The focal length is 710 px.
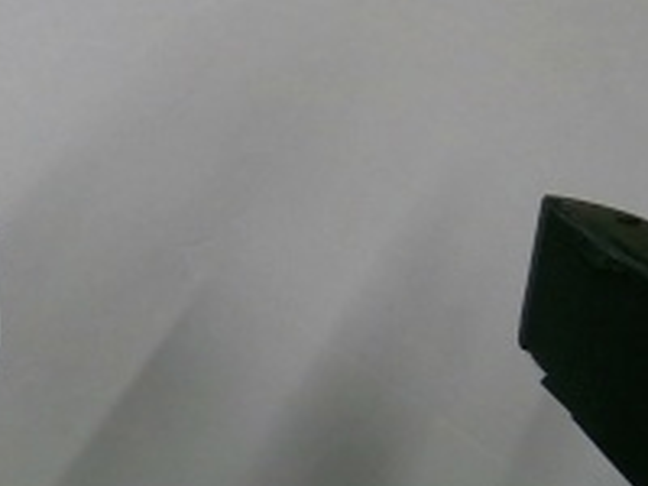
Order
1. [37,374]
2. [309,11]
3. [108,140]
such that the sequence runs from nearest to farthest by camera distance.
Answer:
1. [37,374]
2. [108,140]
3. [309,11]

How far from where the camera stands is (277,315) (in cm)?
13.7

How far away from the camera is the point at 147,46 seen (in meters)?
0.158

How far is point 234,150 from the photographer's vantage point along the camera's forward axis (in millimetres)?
151

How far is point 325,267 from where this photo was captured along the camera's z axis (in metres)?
0.143

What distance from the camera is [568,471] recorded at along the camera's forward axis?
0.135m

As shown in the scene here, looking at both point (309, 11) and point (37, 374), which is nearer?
point (37, 374)

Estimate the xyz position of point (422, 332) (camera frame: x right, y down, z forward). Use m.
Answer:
(0.018, 0.017, 0.141)

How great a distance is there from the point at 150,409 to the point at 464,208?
7.7 cm

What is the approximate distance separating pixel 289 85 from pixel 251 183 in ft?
0.088

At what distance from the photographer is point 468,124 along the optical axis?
163mm

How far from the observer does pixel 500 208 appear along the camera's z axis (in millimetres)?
155

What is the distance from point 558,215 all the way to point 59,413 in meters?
0.089

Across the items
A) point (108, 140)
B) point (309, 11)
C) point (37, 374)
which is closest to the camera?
point (37, 374)

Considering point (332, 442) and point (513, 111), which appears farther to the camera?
point (513, 111)

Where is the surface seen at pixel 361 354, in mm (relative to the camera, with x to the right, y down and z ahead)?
(6, 21, 137)

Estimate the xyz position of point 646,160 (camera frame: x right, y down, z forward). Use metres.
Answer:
(0.069, -0.018, 0.167)

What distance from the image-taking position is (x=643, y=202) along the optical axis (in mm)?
162

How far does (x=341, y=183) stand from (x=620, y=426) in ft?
0.254

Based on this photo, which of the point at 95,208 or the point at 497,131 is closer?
the point at 95,208

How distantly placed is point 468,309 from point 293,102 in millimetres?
58

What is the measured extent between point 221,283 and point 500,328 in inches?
2.16

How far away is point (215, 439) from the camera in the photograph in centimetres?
12.6
